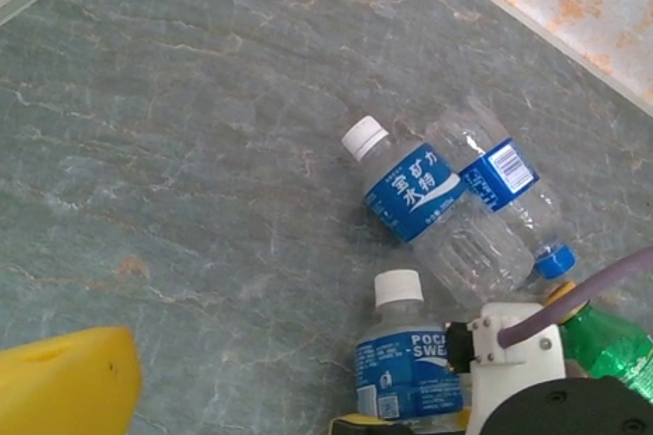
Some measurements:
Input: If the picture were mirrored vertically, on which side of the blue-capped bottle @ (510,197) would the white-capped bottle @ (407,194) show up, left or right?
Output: Left.
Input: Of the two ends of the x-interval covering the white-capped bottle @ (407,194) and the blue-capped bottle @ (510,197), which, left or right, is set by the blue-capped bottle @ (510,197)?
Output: Right.
